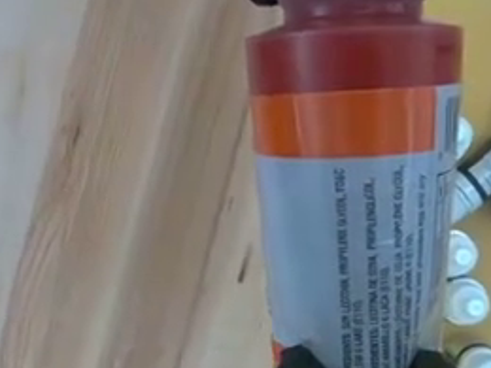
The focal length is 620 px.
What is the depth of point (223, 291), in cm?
26.4
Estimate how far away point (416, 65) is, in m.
0.088
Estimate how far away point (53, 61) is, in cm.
25.7
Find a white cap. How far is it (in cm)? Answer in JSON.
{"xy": [467, 302], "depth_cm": 22.1}
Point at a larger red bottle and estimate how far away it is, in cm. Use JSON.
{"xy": [354, 68], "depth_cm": 8.6}
